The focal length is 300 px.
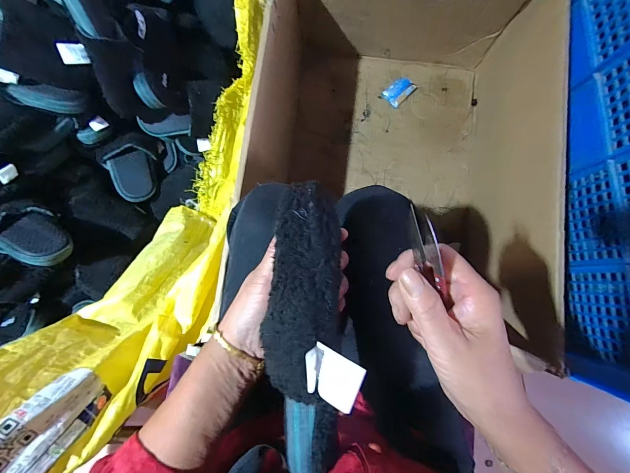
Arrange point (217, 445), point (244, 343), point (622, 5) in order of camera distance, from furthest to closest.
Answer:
1. point (622, 5)
2. point (217, 445)
3. point (244, 343)

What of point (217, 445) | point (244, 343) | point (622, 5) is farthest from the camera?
point (622, 5)

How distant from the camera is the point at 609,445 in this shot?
1120 millimetres

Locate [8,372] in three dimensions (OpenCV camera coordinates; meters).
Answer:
(-0.404, 0.179, 0.395)

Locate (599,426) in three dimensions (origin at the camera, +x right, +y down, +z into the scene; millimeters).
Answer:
(1052, 700, 1105)

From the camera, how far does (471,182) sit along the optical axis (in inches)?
28.60

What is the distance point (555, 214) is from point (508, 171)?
0.585ft

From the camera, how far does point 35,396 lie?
38.4 cm

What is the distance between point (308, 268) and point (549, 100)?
0.553m

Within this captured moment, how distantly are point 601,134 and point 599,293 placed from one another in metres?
0.247

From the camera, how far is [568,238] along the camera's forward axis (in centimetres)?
52.9

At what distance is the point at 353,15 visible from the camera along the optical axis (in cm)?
66.4

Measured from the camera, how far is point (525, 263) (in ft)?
1.592

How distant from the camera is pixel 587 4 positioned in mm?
472

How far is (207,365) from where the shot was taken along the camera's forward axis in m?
0.251

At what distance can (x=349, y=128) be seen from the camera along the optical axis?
0.777 meters

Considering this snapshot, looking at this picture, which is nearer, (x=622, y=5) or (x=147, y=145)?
(x=622, y=5)

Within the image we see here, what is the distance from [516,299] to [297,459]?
0.456m

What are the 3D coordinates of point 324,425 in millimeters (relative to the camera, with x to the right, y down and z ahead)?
(6, 129, 205)

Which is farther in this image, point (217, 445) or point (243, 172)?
point (243, 172)

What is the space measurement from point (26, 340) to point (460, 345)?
0.574 meters

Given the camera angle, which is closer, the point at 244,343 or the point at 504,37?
the point at 244,343

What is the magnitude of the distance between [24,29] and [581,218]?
92.4 cm
